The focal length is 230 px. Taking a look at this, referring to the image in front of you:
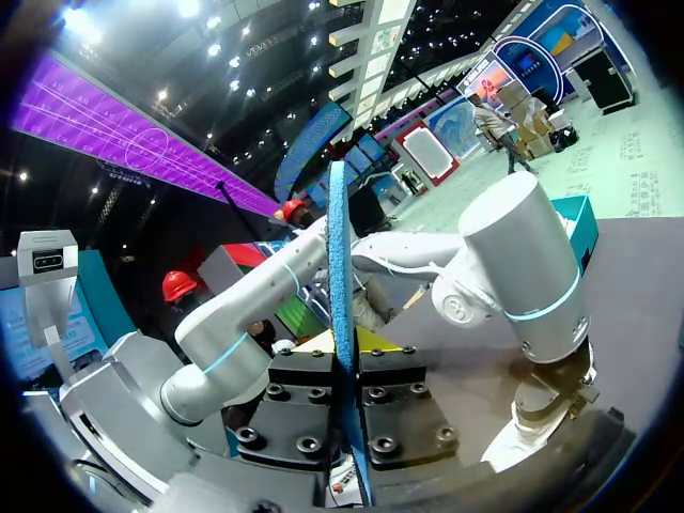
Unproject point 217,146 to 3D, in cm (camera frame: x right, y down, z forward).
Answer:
(-413.7, -316.8, 589.7)

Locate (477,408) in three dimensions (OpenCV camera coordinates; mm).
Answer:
(293, 366, 346)

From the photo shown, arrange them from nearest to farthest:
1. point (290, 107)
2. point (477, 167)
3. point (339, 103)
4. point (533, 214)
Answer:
point (533, 214) → point (477, 167) → point (290, 107) → point (339, 103)

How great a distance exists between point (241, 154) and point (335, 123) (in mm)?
3534

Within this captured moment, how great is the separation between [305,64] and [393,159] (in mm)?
4674

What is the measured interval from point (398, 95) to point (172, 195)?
9081mm

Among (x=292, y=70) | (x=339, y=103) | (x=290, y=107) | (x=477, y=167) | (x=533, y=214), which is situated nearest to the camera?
(x=533, y=214)

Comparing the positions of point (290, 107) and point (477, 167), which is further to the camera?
point (290, 107)

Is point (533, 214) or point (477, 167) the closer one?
point (533, 214)

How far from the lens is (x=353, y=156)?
8.01 m

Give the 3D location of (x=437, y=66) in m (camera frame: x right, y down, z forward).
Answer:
(3.740, -7.384, 6.594)

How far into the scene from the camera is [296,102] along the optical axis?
6.38m

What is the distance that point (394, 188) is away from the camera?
26.043ft

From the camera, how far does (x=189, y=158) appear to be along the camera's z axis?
5240mm

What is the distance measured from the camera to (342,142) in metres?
8.03

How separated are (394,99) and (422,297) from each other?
29.844 feet

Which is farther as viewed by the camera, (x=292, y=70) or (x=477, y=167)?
(x=477, y=167)

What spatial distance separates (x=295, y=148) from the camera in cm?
778.3

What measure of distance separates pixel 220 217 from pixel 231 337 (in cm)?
832.6

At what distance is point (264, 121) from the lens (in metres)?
6.29

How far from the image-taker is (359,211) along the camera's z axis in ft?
24.78

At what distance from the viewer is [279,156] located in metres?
8.16

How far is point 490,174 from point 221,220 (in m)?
8.46
